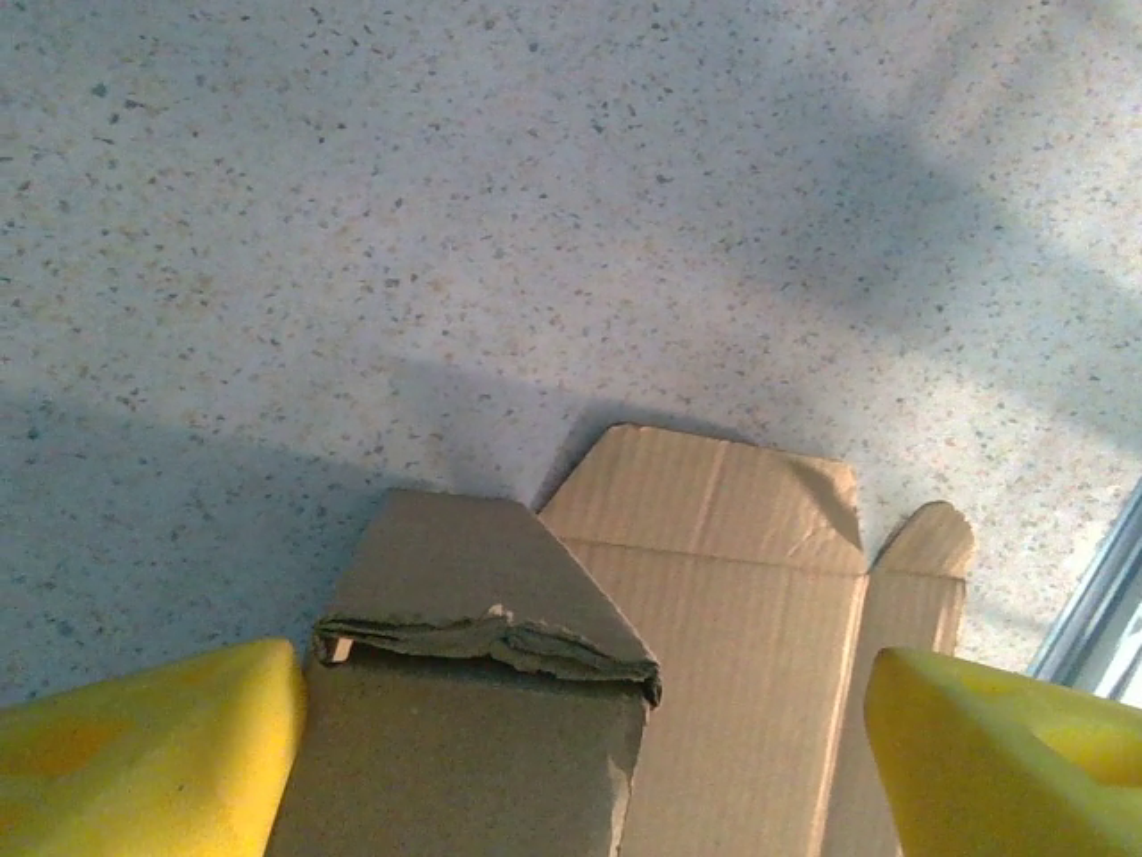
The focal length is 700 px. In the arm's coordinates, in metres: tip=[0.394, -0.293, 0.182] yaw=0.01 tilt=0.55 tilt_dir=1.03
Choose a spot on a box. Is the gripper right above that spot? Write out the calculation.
Box: pixel (477, 723)
Where the gripper would land: (558, 656)
Offset right in the picture: about -0.012 m
Offset up in the picture: about -0.009 m
Picture right, in the arm's axes = (cos(yaw), sin(yaw)) = (cos(0.01), sin(0.01)) = (1.000, 0.010)
Picture up, in the arm's axes = (-sin(yaw), cos(yaw)) = (-0.010, 1.000)
Move = offset right * picture right + offset up * picture up = -0.012 * (1.000, 0.010) + (-0.009) * (-0.010, 1.000) = (-0.012, -0.009) m
New position = tip + move = (0.394, -0.293) + (-0.012, -0.009) = (0.382, -0.302) m
Length of the move = sqrt((-0.012)^2 + (-0.009)^2) = 0.015 m
Lined up (within 0.02 m)? 0.015 < 0.02, so yes
